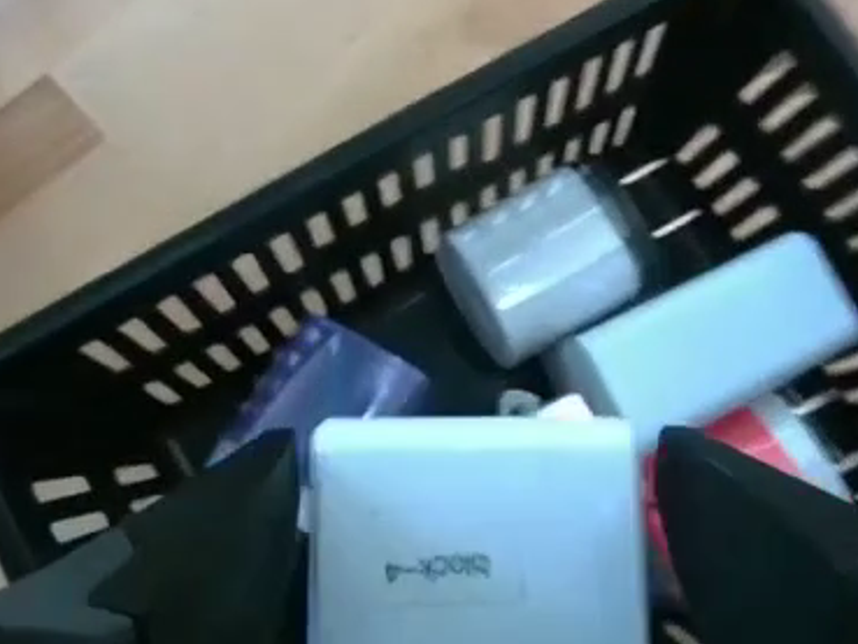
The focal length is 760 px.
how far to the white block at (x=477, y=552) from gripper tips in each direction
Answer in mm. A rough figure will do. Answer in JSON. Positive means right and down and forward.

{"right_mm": -2, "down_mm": 0, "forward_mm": -22}

